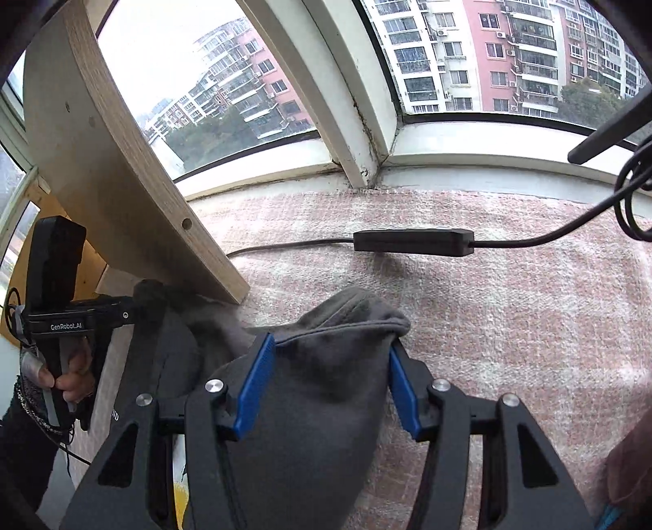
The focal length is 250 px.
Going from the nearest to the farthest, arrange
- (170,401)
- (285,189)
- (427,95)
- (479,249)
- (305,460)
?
(170,401) → (305,460) → (479,249) → (427,95) → (285,189)

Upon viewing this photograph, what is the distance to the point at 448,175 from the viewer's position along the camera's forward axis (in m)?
0.168

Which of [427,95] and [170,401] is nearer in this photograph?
[170,401]

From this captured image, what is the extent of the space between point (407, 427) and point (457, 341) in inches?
2.52

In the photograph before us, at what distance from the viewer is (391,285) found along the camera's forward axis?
0.485ft

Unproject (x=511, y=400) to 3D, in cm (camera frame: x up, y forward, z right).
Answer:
(-4.4, 6.0, 6.3)

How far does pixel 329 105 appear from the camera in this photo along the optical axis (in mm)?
123

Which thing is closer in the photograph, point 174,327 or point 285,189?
point 174,327

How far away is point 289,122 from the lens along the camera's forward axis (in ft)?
0.764

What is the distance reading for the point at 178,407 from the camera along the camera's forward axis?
2.61 inches

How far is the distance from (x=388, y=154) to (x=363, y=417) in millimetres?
180

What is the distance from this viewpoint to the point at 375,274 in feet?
0.513

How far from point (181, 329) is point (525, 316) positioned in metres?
0.228

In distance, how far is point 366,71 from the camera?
123 mm

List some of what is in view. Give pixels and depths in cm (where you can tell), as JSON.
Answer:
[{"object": "inline box", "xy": [411, 241], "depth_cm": 12.8}, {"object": "pink checked cloth", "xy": [510, 327], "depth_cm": 10.5}, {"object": "window", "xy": [449, 62]}, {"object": "wooden board", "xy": [102, 164]}]

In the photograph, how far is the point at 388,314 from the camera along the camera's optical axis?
0.122 metres

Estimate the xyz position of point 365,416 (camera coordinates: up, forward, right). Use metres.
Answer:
(-0.072, 0.109, 0.019)

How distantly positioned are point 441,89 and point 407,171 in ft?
0.271
